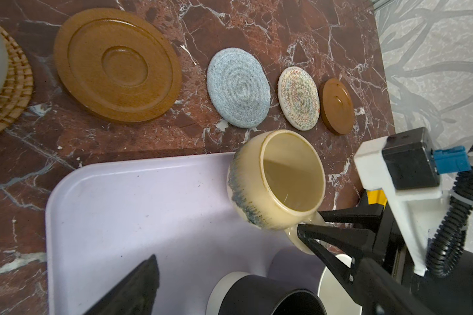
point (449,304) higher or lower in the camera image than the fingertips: lower
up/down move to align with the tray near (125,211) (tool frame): down: 0.058 metres
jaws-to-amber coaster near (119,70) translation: left: 0.135 metres, up: 0.051 metres, forward: 0.169 metres
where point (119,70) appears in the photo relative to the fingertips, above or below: above
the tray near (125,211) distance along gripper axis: 0.102 metres
